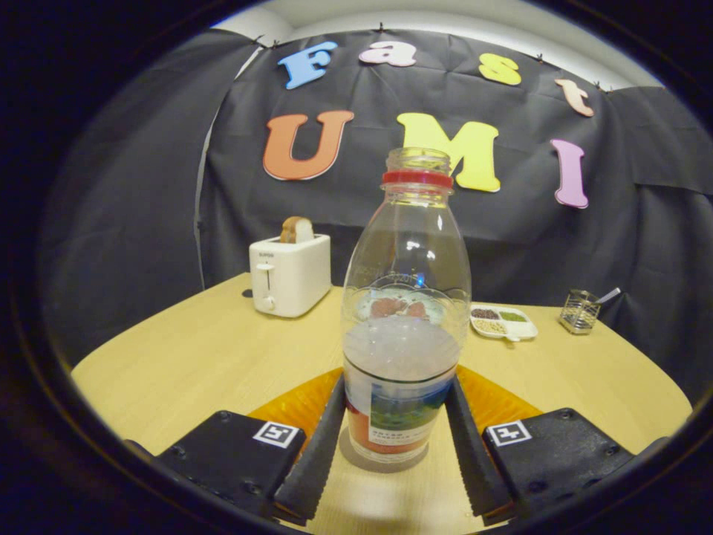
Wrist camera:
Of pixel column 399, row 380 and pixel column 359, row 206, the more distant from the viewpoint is pixel column 359, row 206.
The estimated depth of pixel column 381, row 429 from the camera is 9.9 cm.
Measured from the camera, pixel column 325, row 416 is 8.6 cm away.
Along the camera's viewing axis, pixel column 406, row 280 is 8.7 cm out.
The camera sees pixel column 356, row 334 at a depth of 9.7 cm.
